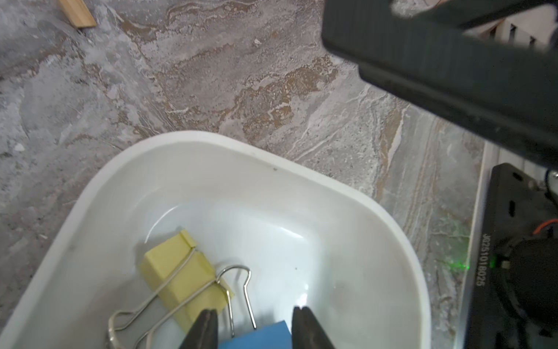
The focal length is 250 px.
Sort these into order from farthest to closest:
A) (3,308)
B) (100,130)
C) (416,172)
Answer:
(416,172) > (100,130) > (3,308)

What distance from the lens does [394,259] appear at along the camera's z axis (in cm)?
13.5

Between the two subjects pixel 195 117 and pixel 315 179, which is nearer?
pixel 315 179

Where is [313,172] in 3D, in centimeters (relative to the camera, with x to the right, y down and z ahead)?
(1.7, -0.1, 13.0)

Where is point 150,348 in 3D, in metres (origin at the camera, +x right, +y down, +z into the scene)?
(-0.073, 0.093, 0.133)

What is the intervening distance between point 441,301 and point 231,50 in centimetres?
25.8

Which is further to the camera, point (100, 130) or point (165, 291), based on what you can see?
point (100, 130)

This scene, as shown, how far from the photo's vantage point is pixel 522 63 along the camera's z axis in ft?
0.16

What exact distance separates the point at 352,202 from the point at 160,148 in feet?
0.32

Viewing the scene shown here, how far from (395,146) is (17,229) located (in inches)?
11.36

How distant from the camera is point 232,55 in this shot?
0.22 metres

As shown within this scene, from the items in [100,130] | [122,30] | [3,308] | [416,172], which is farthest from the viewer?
[416,172]

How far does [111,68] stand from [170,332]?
0.18 m

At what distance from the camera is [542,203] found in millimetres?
250

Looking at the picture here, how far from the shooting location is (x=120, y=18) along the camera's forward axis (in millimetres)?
195

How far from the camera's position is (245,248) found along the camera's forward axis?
16.7cm

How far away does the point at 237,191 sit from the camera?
161 millimetres

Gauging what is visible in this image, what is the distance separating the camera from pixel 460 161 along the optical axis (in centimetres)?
25.8

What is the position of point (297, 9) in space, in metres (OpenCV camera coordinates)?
(0.018, -0.162, 0.262)

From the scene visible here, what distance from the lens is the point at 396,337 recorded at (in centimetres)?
12.7

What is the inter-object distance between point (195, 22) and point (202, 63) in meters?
0.04

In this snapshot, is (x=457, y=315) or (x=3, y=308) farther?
(x=457, y=315)

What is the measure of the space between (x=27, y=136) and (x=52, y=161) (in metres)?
0.02
